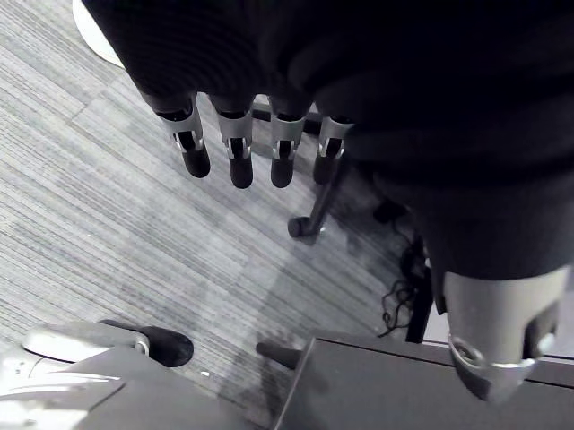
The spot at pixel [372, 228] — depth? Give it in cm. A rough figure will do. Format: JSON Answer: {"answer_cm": 84}
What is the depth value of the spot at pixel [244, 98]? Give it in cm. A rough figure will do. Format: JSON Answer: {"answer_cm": 9}
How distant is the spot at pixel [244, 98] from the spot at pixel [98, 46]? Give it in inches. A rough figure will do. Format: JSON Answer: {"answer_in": 28}
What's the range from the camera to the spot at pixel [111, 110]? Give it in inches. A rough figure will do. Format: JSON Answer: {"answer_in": 23}
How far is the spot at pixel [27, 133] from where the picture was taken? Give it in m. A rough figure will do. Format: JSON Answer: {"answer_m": 0.51}
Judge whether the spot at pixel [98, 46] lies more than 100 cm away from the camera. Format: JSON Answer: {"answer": false}
